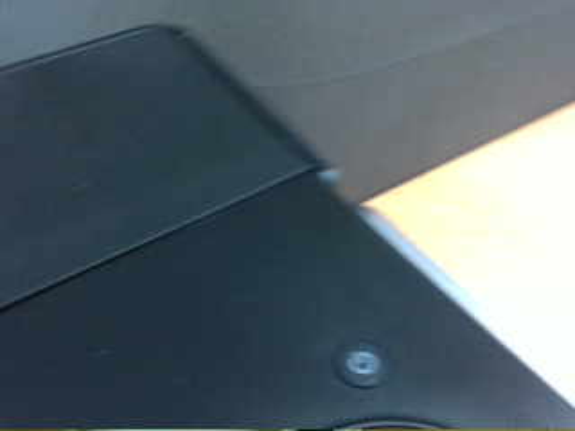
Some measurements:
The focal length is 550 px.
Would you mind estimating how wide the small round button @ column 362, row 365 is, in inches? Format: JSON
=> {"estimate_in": 0.5}
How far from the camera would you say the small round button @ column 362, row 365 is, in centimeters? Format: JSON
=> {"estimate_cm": 12.5}
